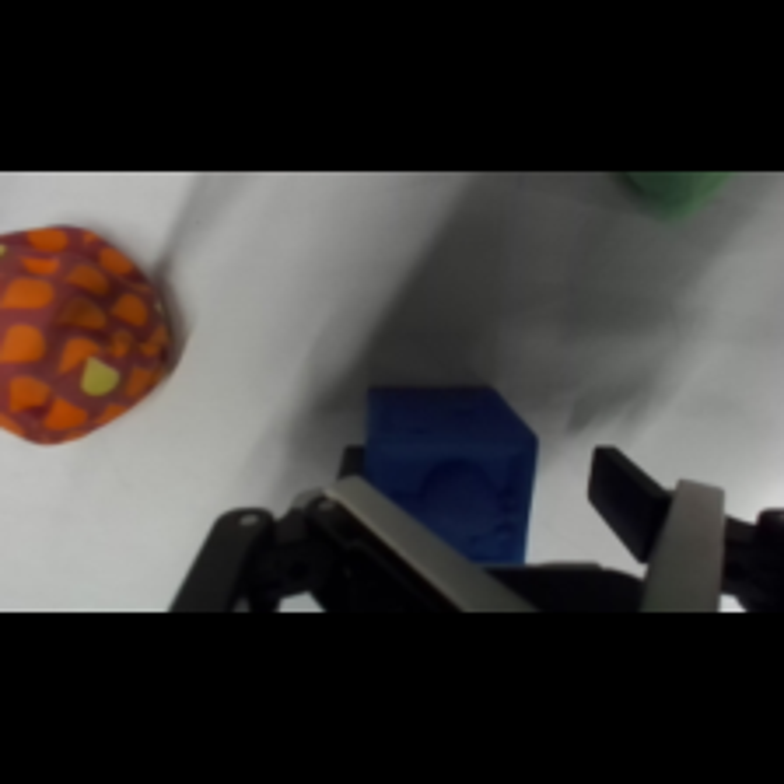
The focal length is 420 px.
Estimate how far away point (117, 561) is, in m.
0.202
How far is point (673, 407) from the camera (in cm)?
19.1
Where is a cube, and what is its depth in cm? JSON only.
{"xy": [449, 470], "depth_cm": 14.0}
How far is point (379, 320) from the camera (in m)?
0.173
